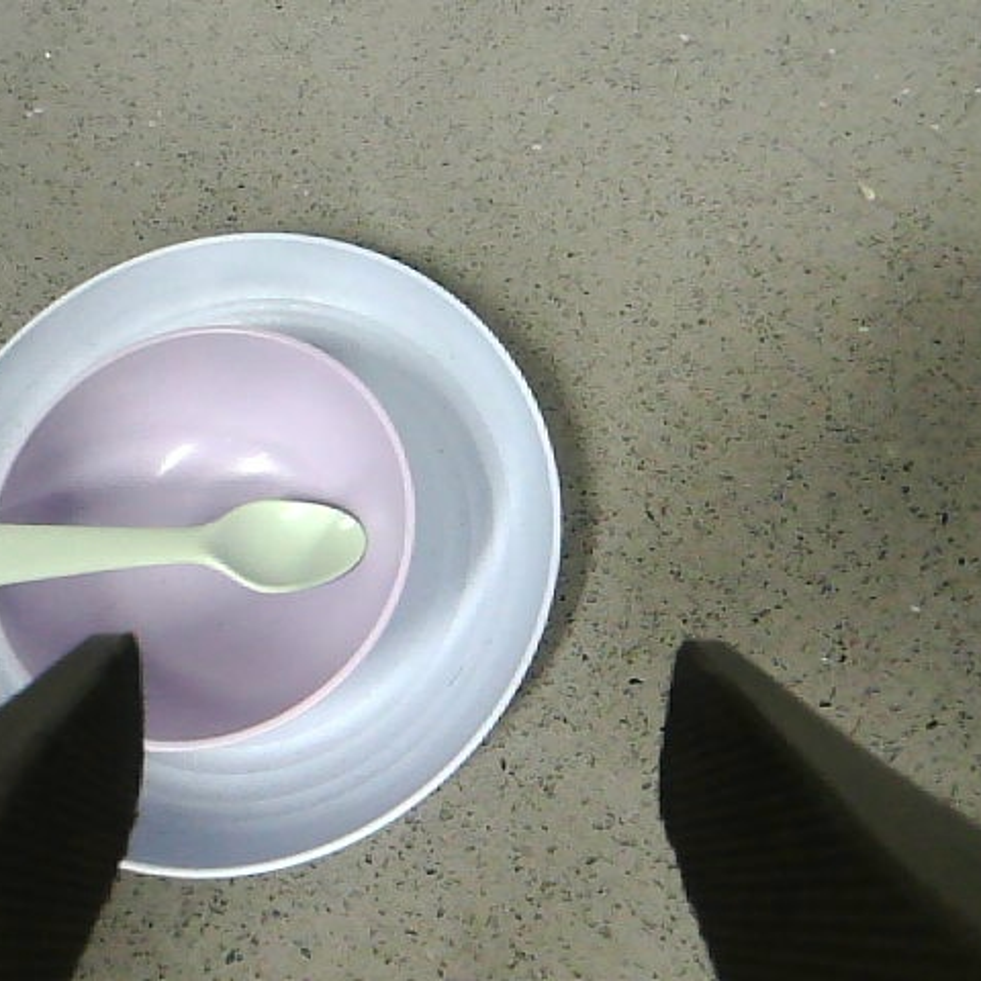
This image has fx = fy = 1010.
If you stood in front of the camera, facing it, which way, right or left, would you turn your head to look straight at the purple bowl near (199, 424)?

right

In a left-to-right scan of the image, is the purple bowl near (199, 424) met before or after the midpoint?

before

